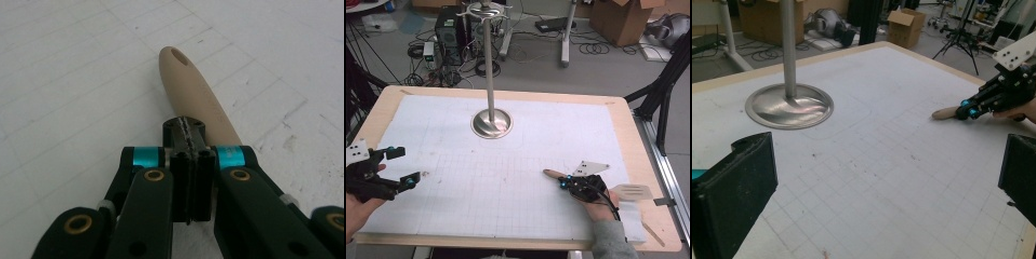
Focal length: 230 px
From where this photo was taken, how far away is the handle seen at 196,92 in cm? 10.4 cm.
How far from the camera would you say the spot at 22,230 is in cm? 8.9 cm.
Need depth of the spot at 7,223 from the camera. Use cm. 9.0 cm.
